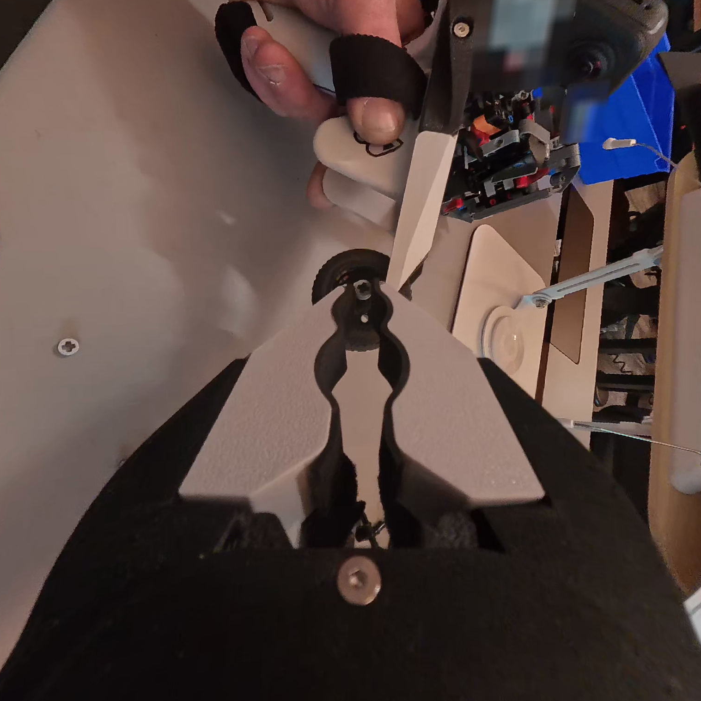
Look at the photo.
How much extra depth does pixel (630, 143) have over pixel (219, 378)?
0.189 m.
Range to pixel (346, 166)?
0.151 m.
How far does pixel (524, 336) lie from the point of view of this shot?
0.414 m.
How far into the scene is pixel (399, 409), counting from the camera?
0.081 m.
What depth does the camera see pixel (37, 3) at?
0.156 m.
Does the gap between the lens and pixel (630, 197) exceed 6 m?
No.
If I drew a straight line from pixel (37, 3) to pixel (399, 409), how long would it be?
0.234 m.
